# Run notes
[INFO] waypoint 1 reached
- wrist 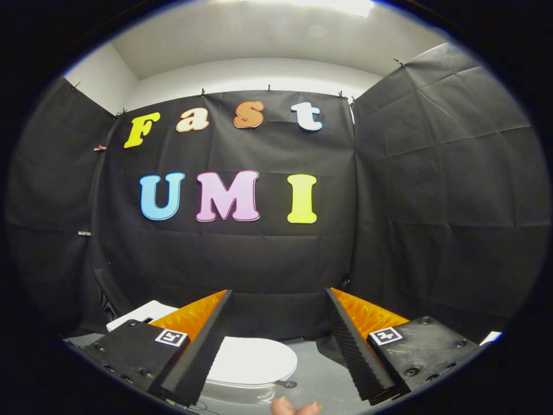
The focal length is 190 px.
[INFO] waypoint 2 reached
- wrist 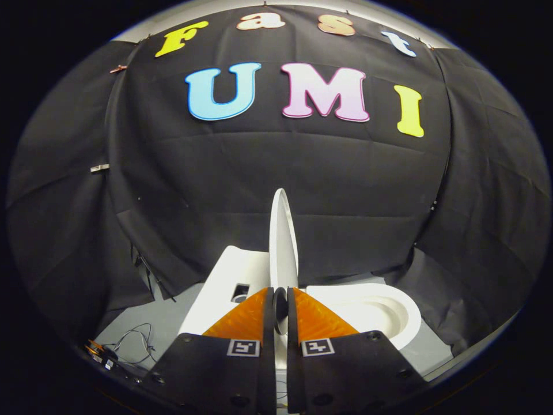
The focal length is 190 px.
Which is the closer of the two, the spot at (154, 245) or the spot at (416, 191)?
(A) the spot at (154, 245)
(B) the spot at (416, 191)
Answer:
(B)
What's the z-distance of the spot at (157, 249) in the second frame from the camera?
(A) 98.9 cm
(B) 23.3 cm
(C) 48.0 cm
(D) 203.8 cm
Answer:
(A)
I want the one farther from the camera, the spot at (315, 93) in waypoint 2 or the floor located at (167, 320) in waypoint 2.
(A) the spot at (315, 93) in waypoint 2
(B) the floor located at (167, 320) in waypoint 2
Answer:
(B)
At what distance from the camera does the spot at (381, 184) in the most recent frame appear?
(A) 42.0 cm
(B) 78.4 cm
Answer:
(B)
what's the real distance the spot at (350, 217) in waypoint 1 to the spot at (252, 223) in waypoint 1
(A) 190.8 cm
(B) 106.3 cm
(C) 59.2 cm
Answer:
(C)
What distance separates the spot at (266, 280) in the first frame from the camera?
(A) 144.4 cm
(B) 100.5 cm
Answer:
(B)
